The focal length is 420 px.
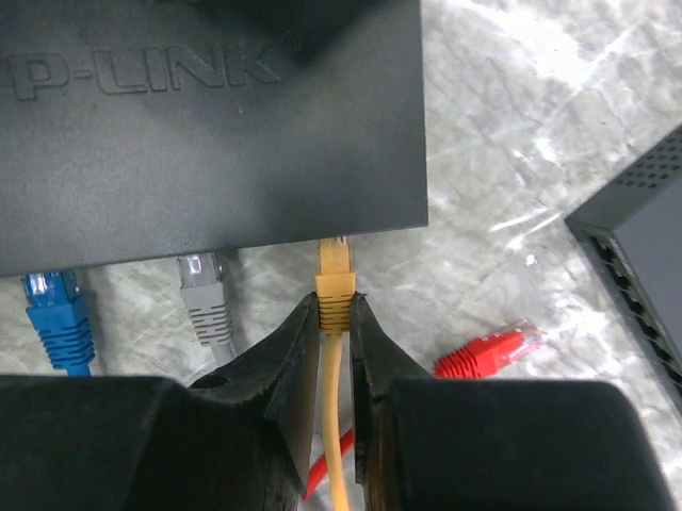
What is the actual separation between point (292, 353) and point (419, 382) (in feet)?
0.204

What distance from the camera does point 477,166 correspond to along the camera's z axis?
6.03 inches

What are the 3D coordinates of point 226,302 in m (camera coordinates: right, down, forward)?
(-0.040, 0.016, 0.137)

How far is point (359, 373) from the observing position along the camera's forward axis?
83 millimetres

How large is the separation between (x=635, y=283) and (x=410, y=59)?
11.3cm

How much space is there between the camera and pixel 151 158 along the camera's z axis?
0.112 m

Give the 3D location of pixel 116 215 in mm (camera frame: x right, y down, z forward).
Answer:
(-64, -10, 114)

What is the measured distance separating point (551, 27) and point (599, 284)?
0.104 metres

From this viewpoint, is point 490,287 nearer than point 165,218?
No

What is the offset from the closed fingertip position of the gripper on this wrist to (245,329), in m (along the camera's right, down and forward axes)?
(-0.033, 0.010, 0.004)

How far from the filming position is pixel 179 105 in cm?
11.0

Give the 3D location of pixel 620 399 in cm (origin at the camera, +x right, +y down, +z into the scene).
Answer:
(2.2, 1.2, 3.4)

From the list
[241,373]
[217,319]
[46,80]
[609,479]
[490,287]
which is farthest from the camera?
[490,287]

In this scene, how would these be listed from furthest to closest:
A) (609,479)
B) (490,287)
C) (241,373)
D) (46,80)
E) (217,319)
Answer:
(490,287) → (217,319) → (46,80) → (241,373) → (609,479)

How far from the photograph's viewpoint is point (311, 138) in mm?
116

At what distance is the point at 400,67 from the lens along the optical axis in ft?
0.380

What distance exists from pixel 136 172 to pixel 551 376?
7.06 inches

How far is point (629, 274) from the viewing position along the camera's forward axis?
0.148 m

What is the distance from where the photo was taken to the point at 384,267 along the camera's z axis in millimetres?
157

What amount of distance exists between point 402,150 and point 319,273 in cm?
5.0

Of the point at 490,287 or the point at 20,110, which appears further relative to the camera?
the point at 490,287

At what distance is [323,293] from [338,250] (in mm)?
15

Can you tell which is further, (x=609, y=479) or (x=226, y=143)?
(x=226, y=143)

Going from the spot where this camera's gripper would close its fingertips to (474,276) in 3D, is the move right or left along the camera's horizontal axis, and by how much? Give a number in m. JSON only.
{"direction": "right", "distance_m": 0.055}

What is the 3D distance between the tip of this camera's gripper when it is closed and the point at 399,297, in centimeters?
2.7

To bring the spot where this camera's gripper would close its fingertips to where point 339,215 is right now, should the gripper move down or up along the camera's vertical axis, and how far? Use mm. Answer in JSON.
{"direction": "up", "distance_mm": 29}

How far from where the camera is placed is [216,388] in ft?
0.233
